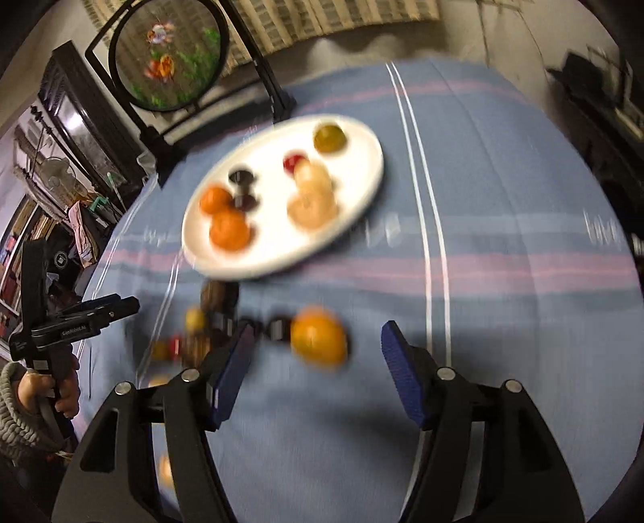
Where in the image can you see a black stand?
(171, 60)

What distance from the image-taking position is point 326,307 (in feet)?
0.62

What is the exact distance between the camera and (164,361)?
22.4cm

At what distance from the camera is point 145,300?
29.1 centimetres

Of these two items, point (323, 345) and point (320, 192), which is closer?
point (323, 345)

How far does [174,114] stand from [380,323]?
153.7cm

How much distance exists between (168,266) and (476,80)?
0.59 metres

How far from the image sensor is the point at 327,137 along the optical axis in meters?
0.27

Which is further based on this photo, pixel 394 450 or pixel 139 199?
pixel 139 199

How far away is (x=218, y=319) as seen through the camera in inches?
7.60

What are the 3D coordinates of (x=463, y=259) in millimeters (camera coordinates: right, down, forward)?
(109, -3, 164)

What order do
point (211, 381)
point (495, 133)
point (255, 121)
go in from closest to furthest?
point (211, 381), point (495, 133), point (255, 121)

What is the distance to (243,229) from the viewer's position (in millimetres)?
241

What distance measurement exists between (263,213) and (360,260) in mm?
136

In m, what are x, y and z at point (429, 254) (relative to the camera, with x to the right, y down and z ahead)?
(0.086, -0.006, 0.179)

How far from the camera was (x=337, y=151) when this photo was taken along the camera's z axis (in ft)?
0.92

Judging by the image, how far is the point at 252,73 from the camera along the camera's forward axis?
84.3 cm

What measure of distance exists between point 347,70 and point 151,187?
1.871 feet

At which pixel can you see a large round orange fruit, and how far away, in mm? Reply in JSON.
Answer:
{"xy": [319, 337], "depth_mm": 154}
